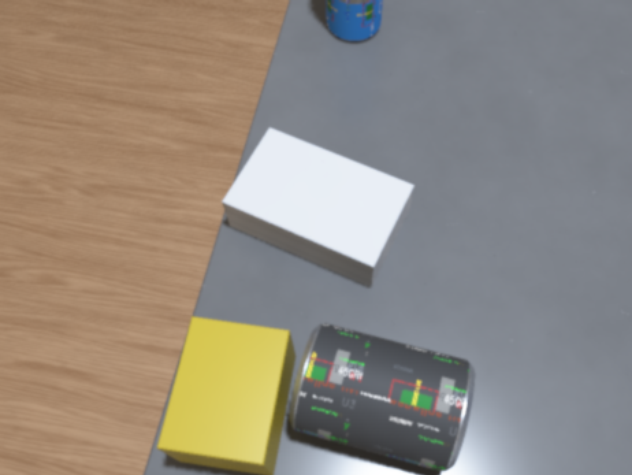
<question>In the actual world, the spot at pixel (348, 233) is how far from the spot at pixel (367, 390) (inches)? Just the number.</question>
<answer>5.1</answer>
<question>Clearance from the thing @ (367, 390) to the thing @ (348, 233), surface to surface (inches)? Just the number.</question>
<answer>2.0</answer>
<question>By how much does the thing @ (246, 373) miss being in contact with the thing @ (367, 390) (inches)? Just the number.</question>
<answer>0.3</answer>
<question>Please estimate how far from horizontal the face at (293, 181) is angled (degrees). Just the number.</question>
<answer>0</answer>
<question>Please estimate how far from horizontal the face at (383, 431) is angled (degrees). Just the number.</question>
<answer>49</answer>
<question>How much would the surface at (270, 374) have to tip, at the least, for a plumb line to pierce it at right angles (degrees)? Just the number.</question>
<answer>0</answer>
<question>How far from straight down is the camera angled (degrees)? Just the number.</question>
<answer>27</answer>
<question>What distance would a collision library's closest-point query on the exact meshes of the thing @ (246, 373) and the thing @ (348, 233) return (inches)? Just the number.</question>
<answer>2.9</answer>
